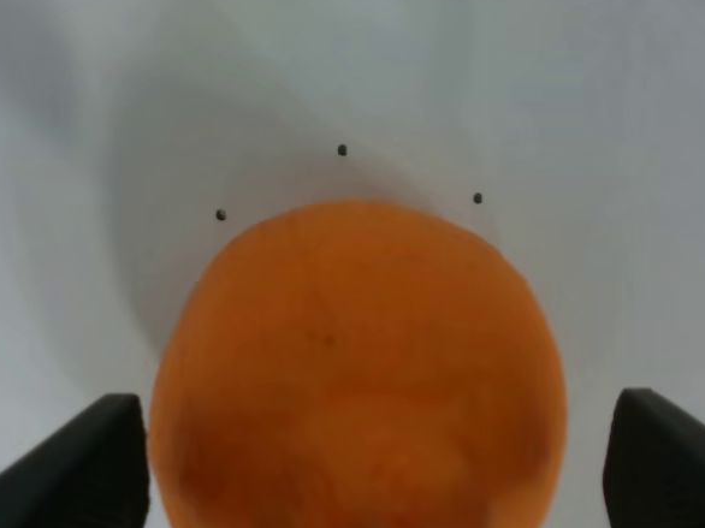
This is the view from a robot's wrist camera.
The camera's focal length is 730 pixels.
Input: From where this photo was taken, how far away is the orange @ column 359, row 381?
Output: 116mm
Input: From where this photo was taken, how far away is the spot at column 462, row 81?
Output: 167mm
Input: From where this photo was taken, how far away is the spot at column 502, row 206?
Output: 177mm
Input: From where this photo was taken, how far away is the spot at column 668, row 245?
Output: 182mm
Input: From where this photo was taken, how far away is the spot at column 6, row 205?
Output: 173mm
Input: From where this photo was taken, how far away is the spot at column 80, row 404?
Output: 190mm
